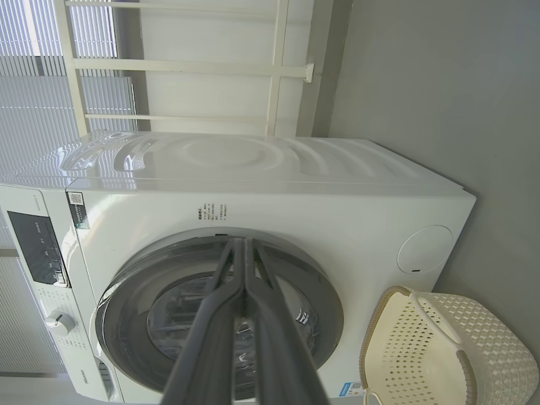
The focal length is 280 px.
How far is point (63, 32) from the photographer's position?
2.966 ft

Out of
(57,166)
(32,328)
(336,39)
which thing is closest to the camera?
(57,166)

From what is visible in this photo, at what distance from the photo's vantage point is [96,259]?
43.8 cm

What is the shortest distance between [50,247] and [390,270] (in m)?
0.602

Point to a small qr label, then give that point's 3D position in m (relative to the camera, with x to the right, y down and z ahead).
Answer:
[76, 198], at (-0.298, -0.005, 0.389)

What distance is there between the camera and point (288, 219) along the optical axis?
44.9 centimetres

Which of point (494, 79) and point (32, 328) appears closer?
point (494, 79)

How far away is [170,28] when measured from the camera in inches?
40.77

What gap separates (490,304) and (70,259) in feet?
2.314

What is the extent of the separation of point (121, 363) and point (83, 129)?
3.170 feet

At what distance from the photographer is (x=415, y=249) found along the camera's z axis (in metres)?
0.509

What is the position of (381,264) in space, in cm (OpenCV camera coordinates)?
(19.7, 11.1, 51.4)

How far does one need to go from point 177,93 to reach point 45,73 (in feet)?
1.811

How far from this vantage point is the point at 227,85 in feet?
3.654

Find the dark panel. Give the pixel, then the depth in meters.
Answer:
[39,247], 0.424 meters

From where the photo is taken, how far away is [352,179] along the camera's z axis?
0.504m

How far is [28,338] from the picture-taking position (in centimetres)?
146.4

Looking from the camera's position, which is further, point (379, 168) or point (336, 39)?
point (336, 39)

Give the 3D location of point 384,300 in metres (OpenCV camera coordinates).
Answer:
(0.209, 0.180, 0.527)
